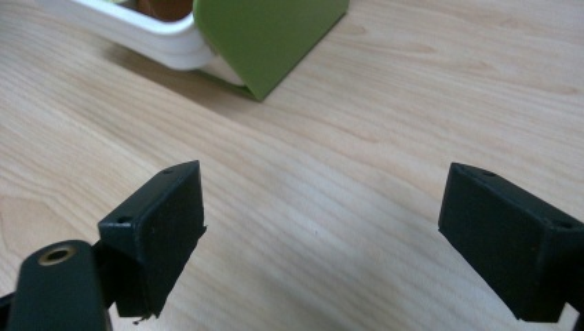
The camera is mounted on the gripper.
Between the spot at 378,19 and the spot at 533,258, which is further from where the shot was taken?
A. the spot at 533,258
B. the spot at 378,19
B
Compute the norm of the vector from the spot at 265,317 to the spot at 480,82.
A. 14.6 inches
B. 7.1 inches
B
depth check: the spot at 265,317 beyond the spot at 473,197?
A. Yes
B. No
A
